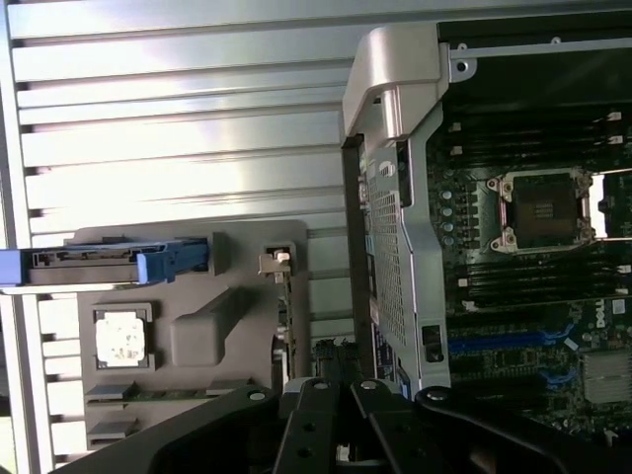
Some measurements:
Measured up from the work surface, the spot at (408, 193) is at fourteen centimetres.
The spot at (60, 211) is zero centimetres above the work surface.
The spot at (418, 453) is twenty-nine centimetres above the work surface.
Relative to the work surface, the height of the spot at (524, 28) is sixteen centimetres.
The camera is thirty-six centimetres above the work surface.
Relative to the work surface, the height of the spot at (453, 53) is sixteen centimetres.
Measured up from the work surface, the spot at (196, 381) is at zero centimetres.
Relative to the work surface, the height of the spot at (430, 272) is sixteen centimetres.
